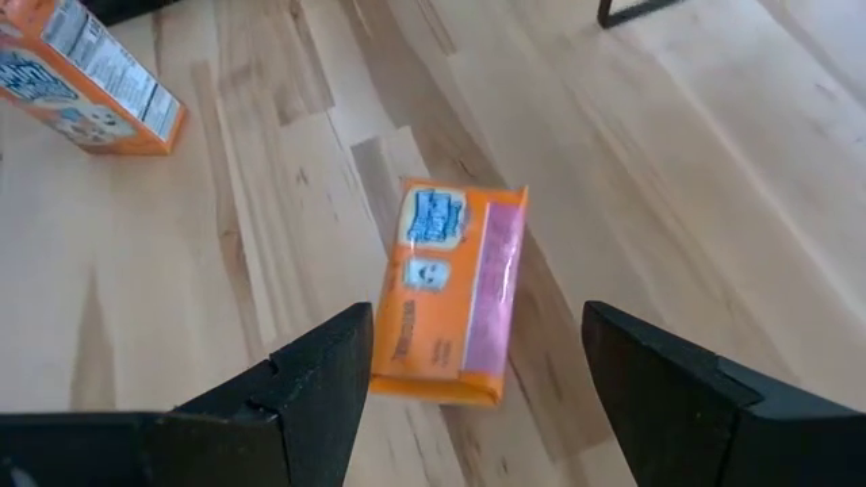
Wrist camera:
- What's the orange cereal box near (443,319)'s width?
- ~39 mm
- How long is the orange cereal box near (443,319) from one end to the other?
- ~67 mm
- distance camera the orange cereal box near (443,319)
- ~128 mm
